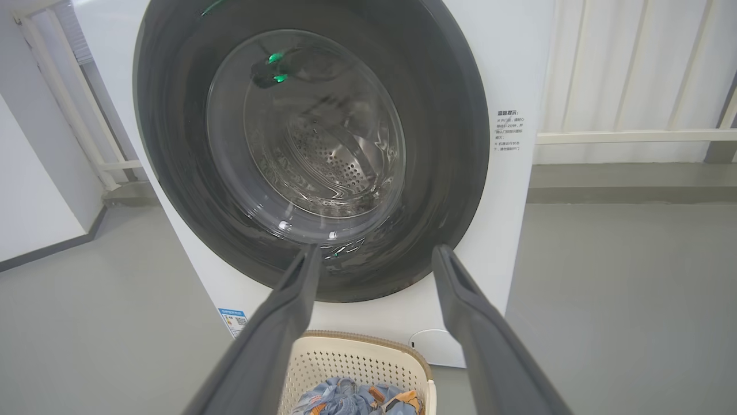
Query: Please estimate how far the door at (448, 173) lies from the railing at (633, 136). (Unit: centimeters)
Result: ~107.4 centimeters.
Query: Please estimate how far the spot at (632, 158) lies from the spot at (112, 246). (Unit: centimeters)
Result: ~208.6 centimeters.
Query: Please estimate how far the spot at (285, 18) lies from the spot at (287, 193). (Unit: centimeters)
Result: ~25.4 centimeters.
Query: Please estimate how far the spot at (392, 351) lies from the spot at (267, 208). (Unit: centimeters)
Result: ~31.6 centimeters.
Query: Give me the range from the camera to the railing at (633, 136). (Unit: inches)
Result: ~37.5 inches.
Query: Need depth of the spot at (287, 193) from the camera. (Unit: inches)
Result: ~18.7 inches.
